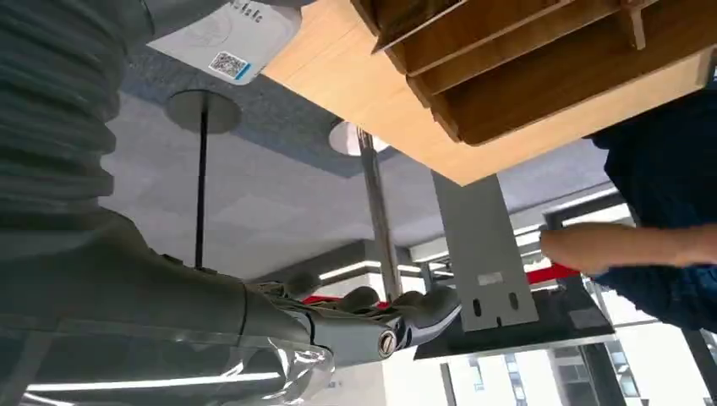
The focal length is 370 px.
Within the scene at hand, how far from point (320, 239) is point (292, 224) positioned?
0.450 m

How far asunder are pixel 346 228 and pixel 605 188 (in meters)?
1.886

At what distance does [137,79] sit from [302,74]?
124.8 cm

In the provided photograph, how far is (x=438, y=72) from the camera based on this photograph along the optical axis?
0.683 ft

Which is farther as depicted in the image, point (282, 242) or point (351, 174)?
point (282, 242)

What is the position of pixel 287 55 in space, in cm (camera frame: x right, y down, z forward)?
(-6.1, -12.8, 31.0)

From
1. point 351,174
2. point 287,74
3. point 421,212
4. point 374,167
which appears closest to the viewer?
point 287,74

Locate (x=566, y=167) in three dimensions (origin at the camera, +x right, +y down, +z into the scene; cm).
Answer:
(125.5, -23.4, 220.6)

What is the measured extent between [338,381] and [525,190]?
1.891 meters

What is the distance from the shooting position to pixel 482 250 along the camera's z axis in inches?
40.52

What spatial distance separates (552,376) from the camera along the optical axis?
10.464 ft

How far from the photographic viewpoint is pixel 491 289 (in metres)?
0.976

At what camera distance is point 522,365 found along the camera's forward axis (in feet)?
10.863

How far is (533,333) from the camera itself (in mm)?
882

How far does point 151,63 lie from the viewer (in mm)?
1222

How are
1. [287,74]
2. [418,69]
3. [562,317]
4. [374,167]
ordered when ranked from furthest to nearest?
[374,167] > [562,317] > [287,74] > [418,69]

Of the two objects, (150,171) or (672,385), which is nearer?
(150,171)

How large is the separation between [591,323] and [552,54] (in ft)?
2.842

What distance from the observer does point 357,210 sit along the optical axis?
8.497 ft

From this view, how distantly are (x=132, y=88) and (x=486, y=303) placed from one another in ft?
4.599

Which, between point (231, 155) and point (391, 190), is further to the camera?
point (391, 190)

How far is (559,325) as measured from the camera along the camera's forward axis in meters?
0.878

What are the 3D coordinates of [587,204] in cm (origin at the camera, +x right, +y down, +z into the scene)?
(159.0, -0.9, 253.3)
